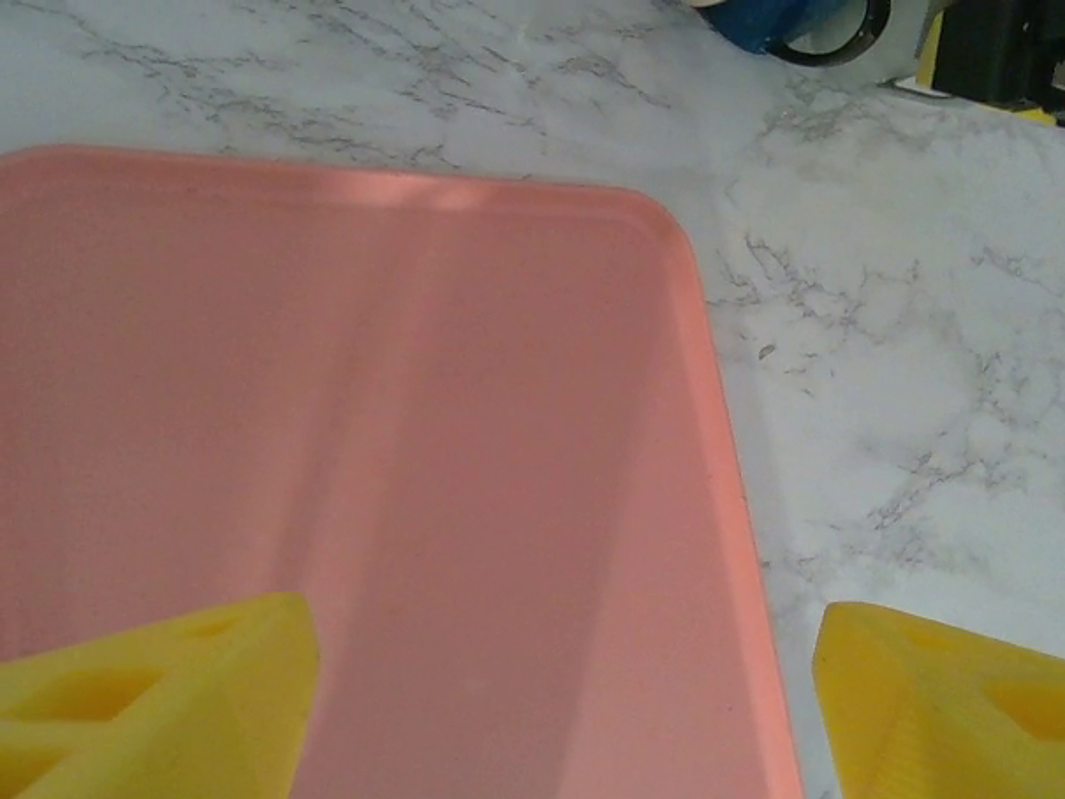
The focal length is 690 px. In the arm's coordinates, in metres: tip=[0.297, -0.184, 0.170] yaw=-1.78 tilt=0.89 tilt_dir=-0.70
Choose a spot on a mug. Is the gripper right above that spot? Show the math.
Mug: at (757, 25)
Spot straight below the gripper: (333, 602)
Error right in the picture ≈ 0.185 m
Error up in the picture ≈ 0.297 m
Picture right, in the arm's axes = (cos(yaw), sin(yaw)) = (cos(-1.78), sin(-1.78)) = (-0.208, -0.978)
Picture up, in the arm's axes = (-sin(yaw), cos(yaw)) = (0.978, -0.208)
Move = error right × picture right + error up × picture up = 0.185 × (-0.208, -0.978) + 0.297 × (0.978, -0.208) = (0.252, -0.243) m
New position = tip + move = (0.297, -0.184) + (0.252, -0.243) = (0.549, -0.427) m
Length of the move = √(0.252² + (-0.243)²) = 0.350 m
Lined up (within 0.02 m)? 0.350 ≥ 0.02, so no
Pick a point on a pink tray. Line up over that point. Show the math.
Pink tray: at (412, 400)
Spot straight below the gripper: (333, 602)
Error right in the picture ≈ 0.022 m
Error up in the picture ≈ 0.072 m
Picture right, in the arm's axes = (cos(yaw), sin(yaw)) = (cos(-1.78), sin(-1.78)) = (-0.208, -0.978)
Picture up, in the arm's axes = (-sin(yaw), cos(yaw)) = (0.978, -0.208)
Move = error right × picture right + error up × picture up = 0.022 × (-0.208, -0.978) + 0.072 × (0.978, -0.208) = (0.066, -0.036) m
New position = tip + move = (0.297, -0.184) + (0.066, -0.036) = (0.363, -0.220) m
Length of the move = √(0.066² + (-0.036)²) = 0.075 m
Lined up already (within 0.02 m)? 0.075 ≥ 0.02, so no
